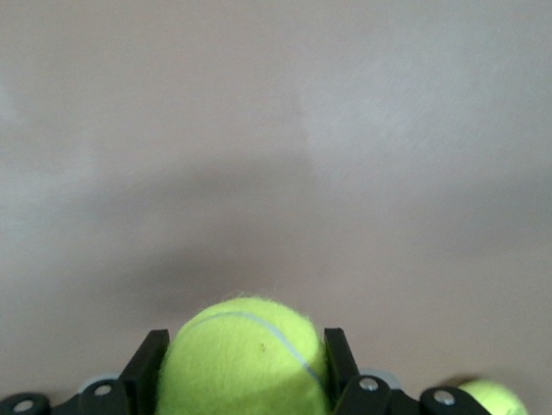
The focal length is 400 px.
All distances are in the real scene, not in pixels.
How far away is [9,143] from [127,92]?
13.1cm

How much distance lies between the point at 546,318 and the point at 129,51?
18.54 inches

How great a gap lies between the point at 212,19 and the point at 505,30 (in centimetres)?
26.2

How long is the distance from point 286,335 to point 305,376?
0.048 feet

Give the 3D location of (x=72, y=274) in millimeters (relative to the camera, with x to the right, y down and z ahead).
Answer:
(-206, 68, 397)

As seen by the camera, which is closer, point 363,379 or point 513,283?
point 363,379

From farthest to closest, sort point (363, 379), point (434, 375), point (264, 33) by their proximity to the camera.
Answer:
1. point (434, 375)
2. point (264, 33)
3. point (363, 379)

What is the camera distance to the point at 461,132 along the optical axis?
0.359 metres

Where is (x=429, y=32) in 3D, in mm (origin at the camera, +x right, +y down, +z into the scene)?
(137, -157, 348)

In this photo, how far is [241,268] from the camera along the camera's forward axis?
388 mm

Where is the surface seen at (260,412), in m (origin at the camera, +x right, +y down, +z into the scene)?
(-0.005, 0.064, 0.123)

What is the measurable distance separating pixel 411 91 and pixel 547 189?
6.09 inches

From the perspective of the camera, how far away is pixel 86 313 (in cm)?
40.2

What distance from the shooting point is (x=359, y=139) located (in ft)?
1.196

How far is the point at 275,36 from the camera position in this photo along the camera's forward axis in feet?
1.166

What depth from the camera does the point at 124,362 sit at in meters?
0.408

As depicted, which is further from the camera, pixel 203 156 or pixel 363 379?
pixel 203 156

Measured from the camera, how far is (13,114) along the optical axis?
0.377 metres

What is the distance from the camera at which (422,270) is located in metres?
0.379

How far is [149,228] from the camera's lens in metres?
0.387

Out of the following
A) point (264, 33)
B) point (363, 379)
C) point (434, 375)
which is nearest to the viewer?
point (363, 379)

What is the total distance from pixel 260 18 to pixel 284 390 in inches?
12.74
